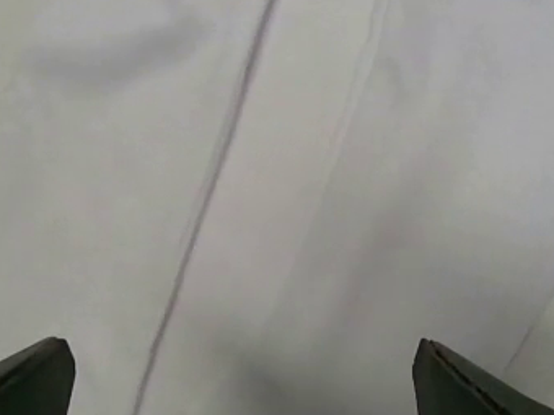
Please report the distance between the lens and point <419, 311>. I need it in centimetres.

22.5 centimetres.

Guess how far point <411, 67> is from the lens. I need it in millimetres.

226 millimetres.

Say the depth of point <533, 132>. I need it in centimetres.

21.3 centimetres.

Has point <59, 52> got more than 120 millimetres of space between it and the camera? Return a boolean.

True

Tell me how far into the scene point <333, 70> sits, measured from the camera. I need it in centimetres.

23.5 centimetres.

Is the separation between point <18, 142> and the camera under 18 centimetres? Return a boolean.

False

